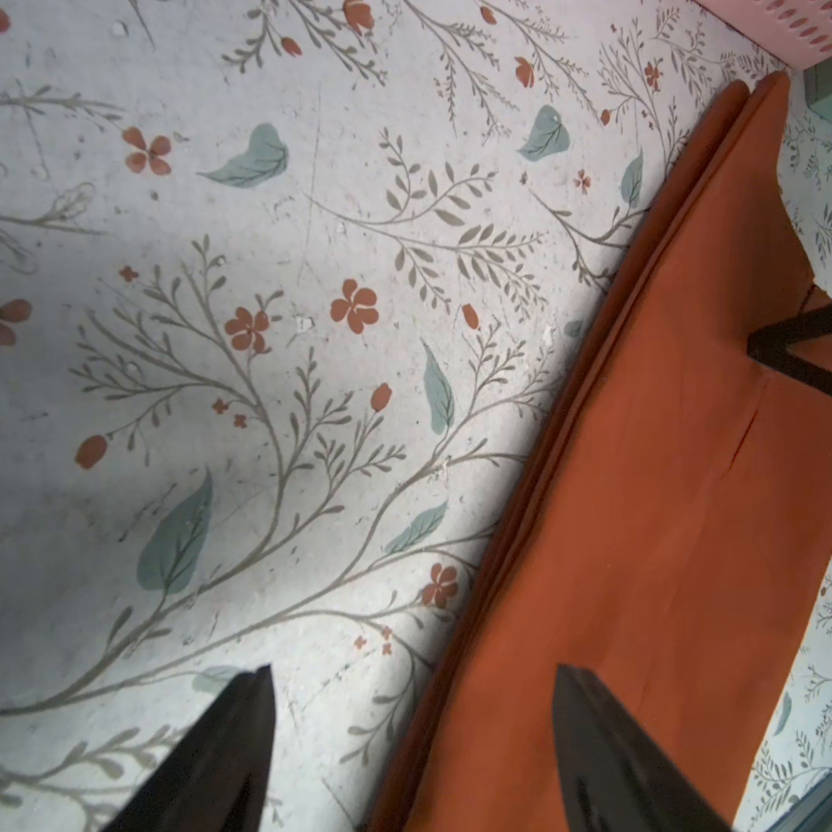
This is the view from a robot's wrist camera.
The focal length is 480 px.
**Work out how the tool tip must move in its own frame to touch the pink basket @ <805, 29>. Reply in plain English.**
You'd move 24.9cm right, 15.8cm up and 30.8cm forward.

